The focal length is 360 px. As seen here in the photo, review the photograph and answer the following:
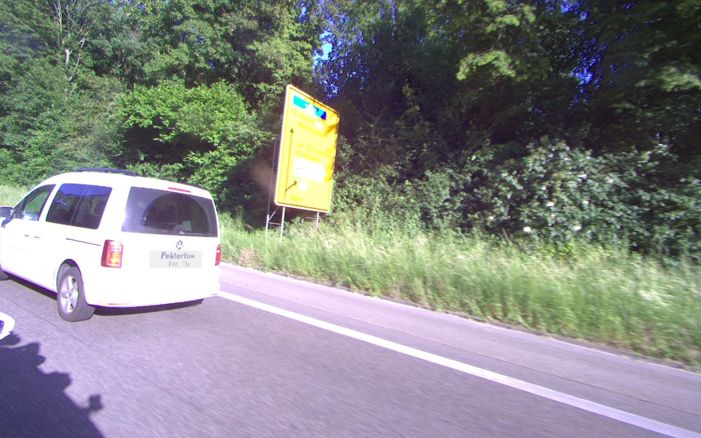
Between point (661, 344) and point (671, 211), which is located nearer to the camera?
point (661, 344)

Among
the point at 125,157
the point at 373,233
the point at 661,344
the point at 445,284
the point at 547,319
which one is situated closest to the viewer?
the point at 661,344

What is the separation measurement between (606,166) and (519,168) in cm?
232

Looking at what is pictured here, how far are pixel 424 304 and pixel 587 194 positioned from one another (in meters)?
6.44

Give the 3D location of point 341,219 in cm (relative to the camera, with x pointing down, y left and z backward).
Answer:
(-30, 37, -1285)

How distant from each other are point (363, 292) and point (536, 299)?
147 inches

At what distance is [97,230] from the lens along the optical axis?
411 cm

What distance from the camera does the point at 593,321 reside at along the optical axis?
6641 millimetres

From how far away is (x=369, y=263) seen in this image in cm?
869

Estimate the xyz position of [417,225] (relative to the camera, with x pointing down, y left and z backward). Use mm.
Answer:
(-125, -2367, -13031)

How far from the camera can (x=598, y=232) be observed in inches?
400

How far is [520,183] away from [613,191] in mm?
2506

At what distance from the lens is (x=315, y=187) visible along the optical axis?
13999 millimetres

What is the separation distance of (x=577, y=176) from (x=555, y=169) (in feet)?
2.54

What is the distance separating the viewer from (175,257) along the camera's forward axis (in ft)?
12.3

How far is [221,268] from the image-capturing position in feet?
14.2

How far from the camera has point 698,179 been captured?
32.8 feet

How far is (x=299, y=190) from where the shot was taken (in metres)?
13.2

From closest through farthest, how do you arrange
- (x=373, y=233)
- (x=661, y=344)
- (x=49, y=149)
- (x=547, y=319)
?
(x=661, y=344), (x=547, y=319), (x=373, y=233), (x=49, y=149)

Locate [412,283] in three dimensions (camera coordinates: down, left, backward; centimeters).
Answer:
(119, -138, -818)

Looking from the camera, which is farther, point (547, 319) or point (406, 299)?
point (406, 299)

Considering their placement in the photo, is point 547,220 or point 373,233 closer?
point 547,220

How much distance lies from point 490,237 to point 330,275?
5.62 m
